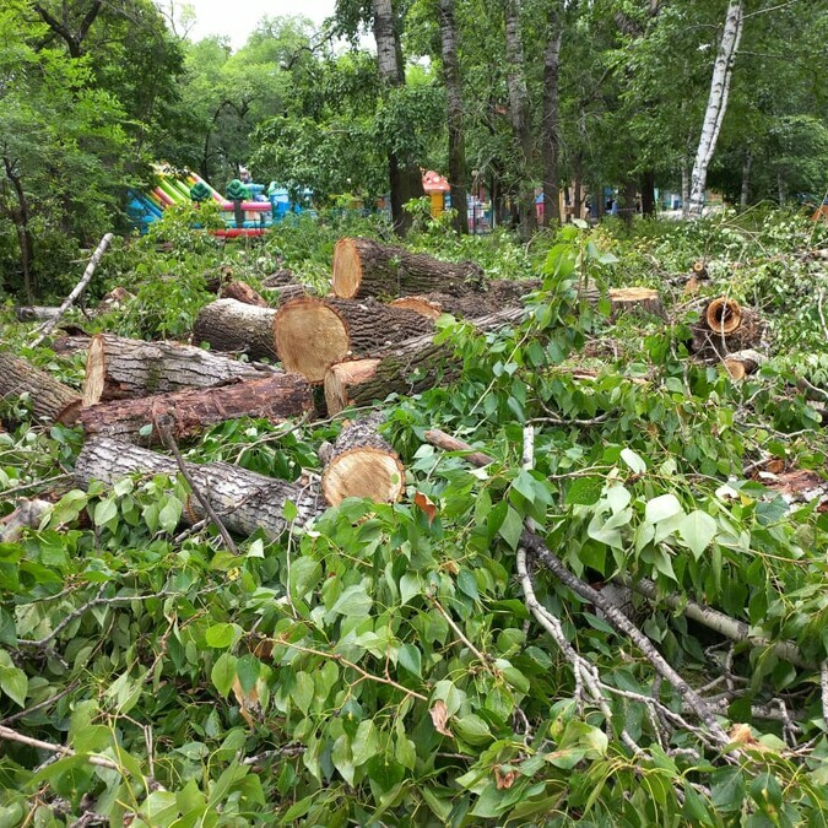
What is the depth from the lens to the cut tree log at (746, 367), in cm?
480.9
